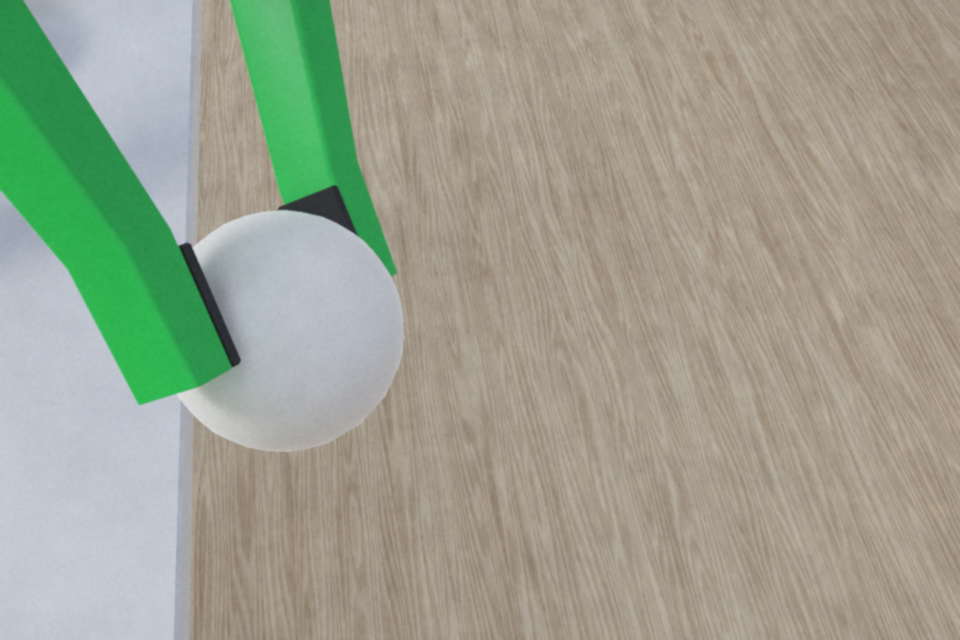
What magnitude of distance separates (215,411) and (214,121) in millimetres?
2047

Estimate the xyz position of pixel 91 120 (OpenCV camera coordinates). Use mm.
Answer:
(-56, -29, 162)

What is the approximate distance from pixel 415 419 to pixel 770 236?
73.7 cm

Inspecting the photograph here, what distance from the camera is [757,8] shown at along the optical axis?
2445 mm

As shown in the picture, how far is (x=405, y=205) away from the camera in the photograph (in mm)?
2004

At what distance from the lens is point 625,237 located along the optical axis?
1.968 meters

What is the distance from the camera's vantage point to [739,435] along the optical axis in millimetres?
1696

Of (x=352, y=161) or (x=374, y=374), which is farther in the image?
(x=352, y=161)

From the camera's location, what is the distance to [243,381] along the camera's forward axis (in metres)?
0.180

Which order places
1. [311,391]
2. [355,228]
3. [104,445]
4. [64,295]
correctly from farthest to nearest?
[64,295]
[104,445]
[355,228]
[311,391]

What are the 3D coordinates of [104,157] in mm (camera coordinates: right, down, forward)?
(-55, -24, 163)

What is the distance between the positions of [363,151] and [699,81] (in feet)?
2.314

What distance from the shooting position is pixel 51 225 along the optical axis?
16.5 centimetres

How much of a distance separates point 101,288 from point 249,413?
0.032m

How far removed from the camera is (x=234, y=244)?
18.5 centimetres

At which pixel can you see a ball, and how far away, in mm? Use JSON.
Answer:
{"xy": [297, 331], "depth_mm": 179}

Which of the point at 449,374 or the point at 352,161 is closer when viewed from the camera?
the point at 352,161

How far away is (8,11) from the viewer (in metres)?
0.153
